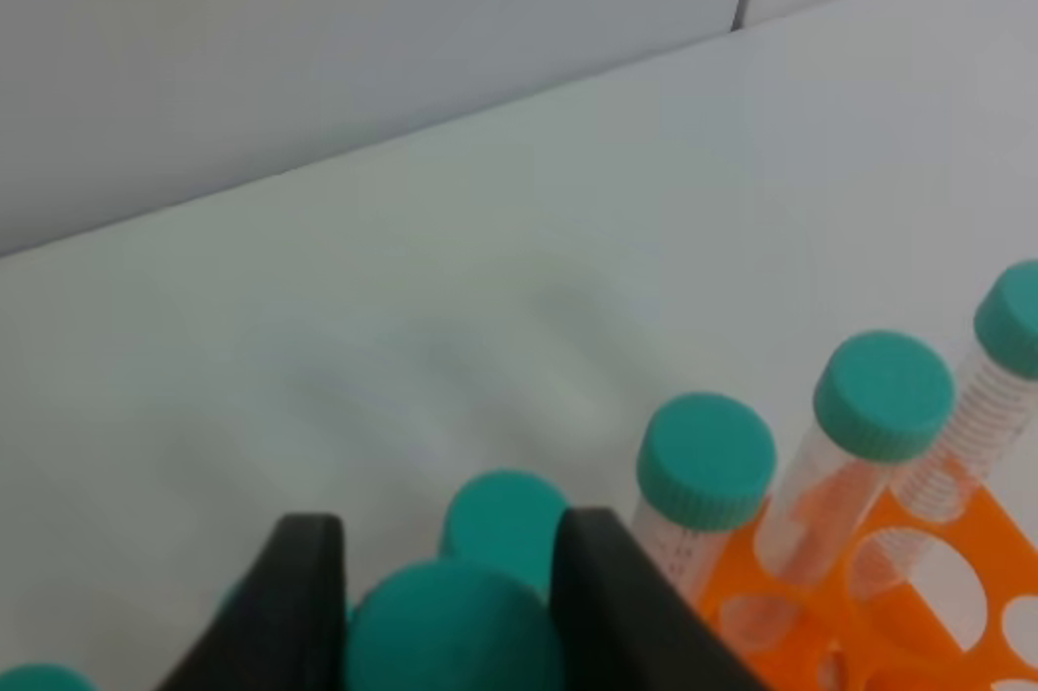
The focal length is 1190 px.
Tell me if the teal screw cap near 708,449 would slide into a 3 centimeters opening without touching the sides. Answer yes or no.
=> yes
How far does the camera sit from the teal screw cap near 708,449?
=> 15.9 centimeters
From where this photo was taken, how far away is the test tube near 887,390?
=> 16.9 centimeters
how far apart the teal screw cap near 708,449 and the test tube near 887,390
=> 3.0 centimeters
